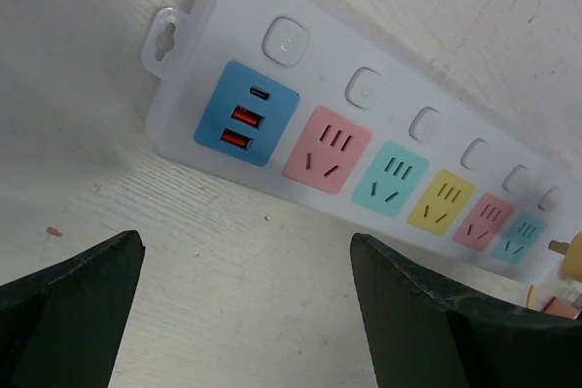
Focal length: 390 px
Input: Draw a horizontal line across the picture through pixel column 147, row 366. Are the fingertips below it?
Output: no
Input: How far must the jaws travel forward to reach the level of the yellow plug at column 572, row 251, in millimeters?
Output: 30 millimeters
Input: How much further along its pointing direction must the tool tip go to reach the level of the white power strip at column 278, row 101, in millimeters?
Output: 46 millimeters
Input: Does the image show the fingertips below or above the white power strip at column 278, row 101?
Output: below
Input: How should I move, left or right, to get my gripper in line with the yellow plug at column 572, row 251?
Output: right
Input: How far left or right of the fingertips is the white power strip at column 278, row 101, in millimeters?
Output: right by 13 millimeters
